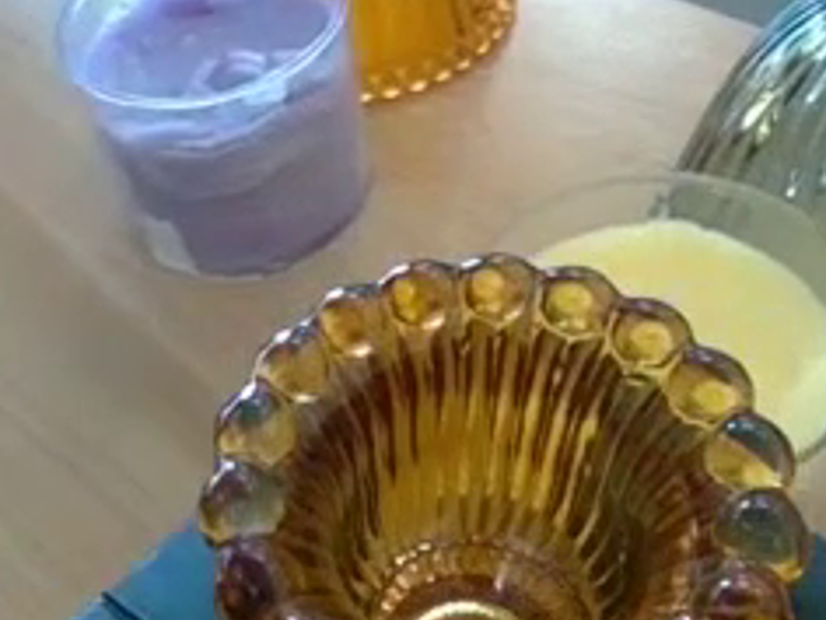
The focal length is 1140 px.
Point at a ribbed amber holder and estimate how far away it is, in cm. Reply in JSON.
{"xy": [509, 534], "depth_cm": 9.7}
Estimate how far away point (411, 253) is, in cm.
20.7
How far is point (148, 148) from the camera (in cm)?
18.9
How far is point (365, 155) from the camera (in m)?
0.214
